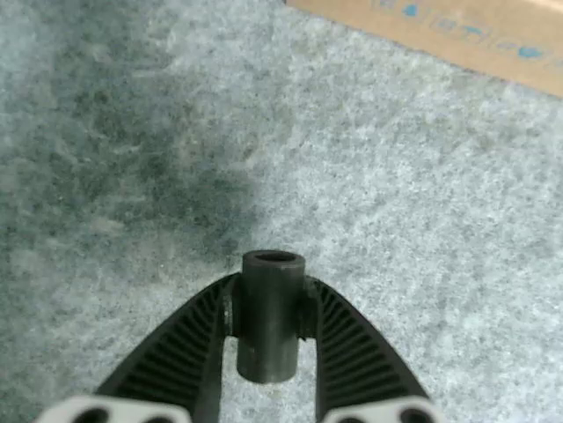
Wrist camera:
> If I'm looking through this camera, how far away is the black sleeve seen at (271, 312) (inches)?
I'd say 4.5 in.
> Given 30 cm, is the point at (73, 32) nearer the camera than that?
Yes.
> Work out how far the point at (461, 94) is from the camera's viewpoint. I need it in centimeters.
I'd estimate 16.8 cm.
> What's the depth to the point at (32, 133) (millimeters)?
Looks like 161 mm.
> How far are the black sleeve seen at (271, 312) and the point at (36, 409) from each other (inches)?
roughly 4.7 in
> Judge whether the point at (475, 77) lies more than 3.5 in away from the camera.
Yes.
